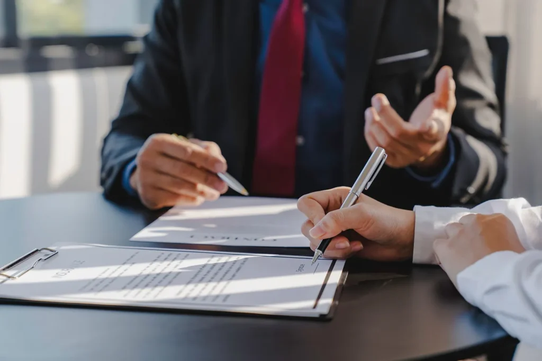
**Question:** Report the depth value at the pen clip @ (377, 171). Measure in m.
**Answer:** around 1.00 metres

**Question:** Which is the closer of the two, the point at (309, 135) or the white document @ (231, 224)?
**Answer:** the white document @ (231, 224)

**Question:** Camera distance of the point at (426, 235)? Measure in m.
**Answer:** around 0.97 metres

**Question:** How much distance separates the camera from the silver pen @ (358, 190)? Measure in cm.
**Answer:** around 99 centimetres

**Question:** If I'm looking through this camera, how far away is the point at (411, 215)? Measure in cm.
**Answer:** around 99 centimetres

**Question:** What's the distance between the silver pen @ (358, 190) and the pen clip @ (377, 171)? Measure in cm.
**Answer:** around 3 centimetres

